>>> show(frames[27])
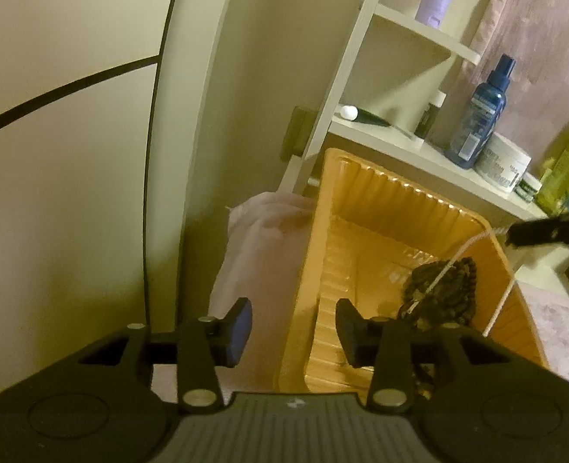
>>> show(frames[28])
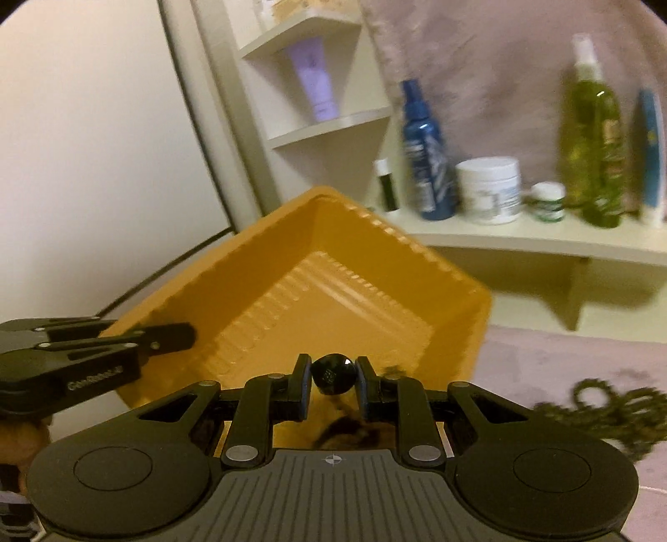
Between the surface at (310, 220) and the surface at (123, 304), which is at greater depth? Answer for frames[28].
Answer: the surface at (123, 304)
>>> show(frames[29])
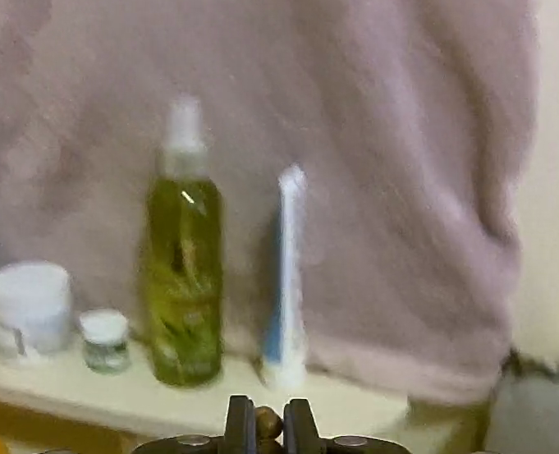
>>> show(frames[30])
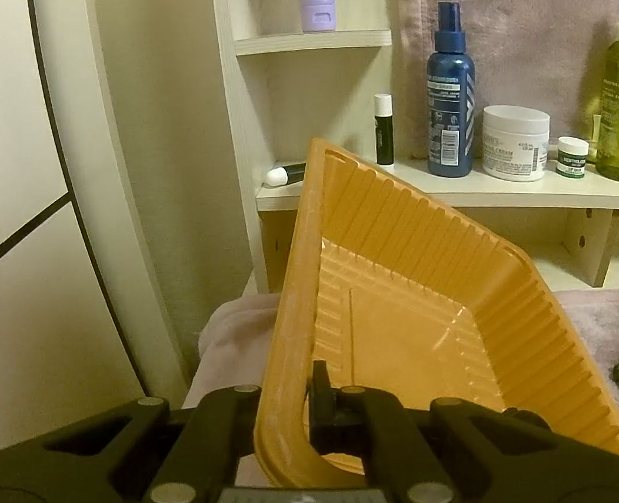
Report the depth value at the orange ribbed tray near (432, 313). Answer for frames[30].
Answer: about 0.312m
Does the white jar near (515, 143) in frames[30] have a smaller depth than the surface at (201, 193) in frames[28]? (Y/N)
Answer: Y
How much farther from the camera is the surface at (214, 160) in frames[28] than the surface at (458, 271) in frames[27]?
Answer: 0.199m
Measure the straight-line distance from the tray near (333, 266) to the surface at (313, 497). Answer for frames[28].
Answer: about 0.283m
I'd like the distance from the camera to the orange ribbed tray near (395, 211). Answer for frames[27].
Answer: about 0.330m
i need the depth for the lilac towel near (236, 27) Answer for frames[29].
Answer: about 0.359m
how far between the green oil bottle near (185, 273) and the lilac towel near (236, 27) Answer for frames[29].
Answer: about 0.153m
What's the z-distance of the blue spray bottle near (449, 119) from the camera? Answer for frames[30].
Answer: about 0.339m
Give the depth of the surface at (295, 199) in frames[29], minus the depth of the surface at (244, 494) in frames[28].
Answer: 0.311m
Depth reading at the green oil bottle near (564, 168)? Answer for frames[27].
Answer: about 0.315m
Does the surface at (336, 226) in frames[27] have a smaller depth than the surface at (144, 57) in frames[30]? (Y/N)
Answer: Y
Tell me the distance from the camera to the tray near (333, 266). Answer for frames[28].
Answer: about 0.322m
